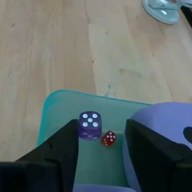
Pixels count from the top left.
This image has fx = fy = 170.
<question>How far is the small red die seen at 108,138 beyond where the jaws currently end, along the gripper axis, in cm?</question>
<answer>7.1 cm</answer>
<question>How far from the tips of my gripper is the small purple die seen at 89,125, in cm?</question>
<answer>1.2 cm</answer>
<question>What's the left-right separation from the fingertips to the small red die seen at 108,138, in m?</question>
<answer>0.016 m to the right</answer>
